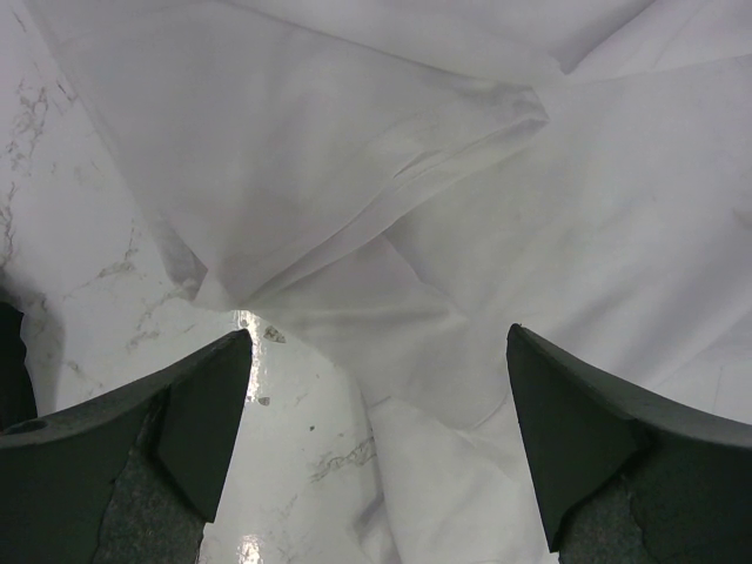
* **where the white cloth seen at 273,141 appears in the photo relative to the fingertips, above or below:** above
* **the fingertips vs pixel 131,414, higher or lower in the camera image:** higher
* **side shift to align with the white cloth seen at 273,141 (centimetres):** left by 4.7
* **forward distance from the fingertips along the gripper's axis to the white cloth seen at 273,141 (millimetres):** 98
